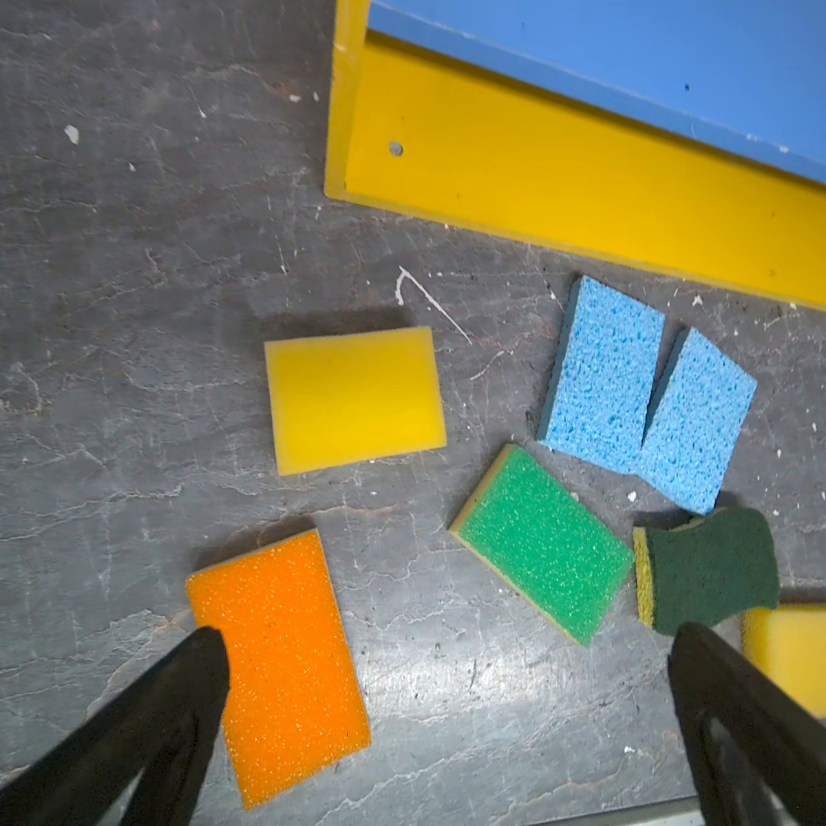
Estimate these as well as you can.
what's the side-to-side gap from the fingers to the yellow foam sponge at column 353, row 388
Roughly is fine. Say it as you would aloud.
Five centimetres left

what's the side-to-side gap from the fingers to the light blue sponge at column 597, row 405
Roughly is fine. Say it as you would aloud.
Eleven centimetres right

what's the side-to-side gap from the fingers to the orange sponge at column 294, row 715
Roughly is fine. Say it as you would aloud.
Eight centimetres left

